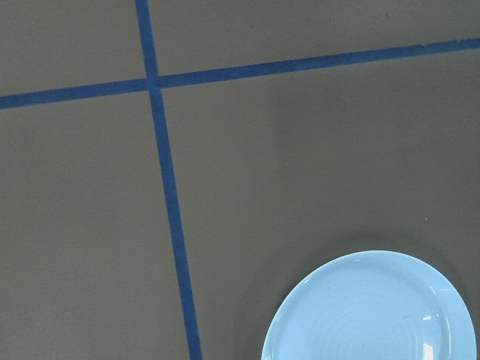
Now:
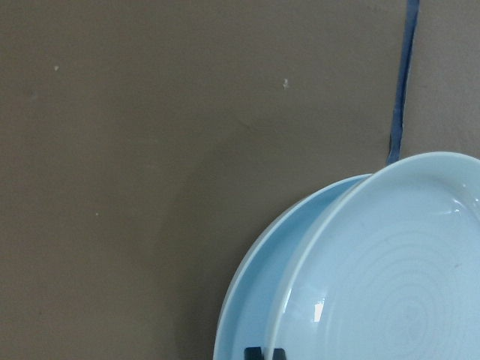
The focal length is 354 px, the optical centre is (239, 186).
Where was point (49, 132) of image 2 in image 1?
[427, 247]
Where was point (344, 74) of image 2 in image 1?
out of view
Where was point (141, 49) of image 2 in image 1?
[456, 195]
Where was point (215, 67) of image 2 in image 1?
out of view
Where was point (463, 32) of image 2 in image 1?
out of view
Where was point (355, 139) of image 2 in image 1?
out of view
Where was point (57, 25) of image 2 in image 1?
[421, 199]
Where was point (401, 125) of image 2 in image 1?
out of view
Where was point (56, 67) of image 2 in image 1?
[424, 217]
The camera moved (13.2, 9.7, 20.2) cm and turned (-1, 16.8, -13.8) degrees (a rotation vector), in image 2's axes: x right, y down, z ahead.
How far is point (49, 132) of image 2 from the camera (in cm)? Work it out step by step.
Match in image 1: (427, 247)
Lens distortion: small
Corrected for the turn = (427, 247) rotated by (1, -16.8, 13.8) degrees = (293, 262)
Parallax in x = 293 − 49 = 244 px
Pixels from centre = 293 − 239 = 54 px
Depth = (focal length × move right − pixels from centre × move ahead) ÷ parallax = (354 × 13.2 − 54 × 20.2) ÷ 244 = (4672.8 − 1090.8) ÷ 244 = 3582 ÷ 244 = 14.7 cm
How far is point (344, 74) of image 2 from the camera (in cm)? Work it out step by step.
Match in image 1: out of view, so can't triangulate
Depth ≈ 19.8 cm
